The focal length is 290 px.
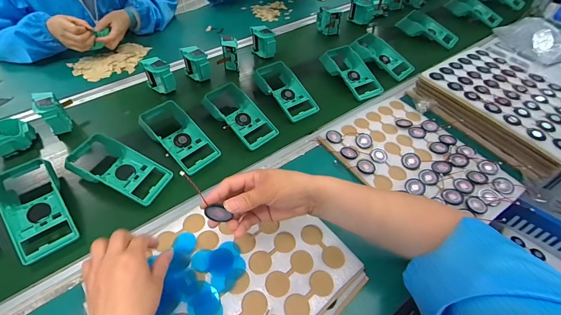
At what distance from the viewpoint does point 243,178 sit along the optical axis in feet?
1.212

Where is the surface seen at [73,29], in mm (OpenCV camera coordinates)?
(-518, -322, 725)

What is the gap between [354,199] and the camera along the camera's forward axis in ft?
1.218

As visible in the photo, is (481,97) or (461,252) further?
(481,97)

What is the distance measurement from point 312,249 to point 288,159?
0.208 meters

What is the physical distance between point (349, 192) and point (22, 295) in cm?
49.5

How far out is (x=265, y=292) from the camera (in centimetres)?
40.0

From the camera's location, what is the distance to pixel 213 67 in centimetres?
79.0

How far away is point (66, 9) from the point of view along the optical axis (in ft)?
2.686

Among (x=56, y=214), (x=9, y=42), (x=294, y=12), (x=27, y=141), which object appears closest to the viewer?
(x=56, y=214)

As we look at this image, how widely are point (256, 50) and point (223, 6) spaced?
1.258ft

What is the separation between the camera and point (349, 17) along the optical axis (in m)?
1.032

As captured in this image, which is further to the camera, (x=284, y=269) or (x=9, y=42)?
(x=9, y=42)

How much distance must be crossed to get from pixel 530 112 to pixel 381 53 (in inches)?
15.74

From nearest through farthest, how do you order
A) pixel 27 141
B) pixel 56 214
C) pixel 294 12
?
1. pixel 56 214
2. pixel 27 141
3. pixel 294 12

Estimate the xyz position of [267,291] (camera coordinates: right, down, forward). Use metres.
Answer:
(-0.019, 0.187, 0.401)

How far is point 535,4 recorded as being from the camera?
102.4cm

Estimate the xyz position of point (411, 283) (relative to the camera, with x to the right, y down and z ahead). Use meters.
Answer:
(0.168, 0.162, 0.371)

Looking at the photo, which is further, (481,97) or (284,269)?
(481,97)

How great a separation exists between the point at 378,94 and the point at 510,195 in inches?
14.26

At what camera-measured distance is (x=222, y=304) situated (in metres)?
0.388

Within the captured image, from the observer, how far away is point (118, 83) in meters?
0.760

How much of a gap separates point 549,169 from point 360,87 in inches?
16.59
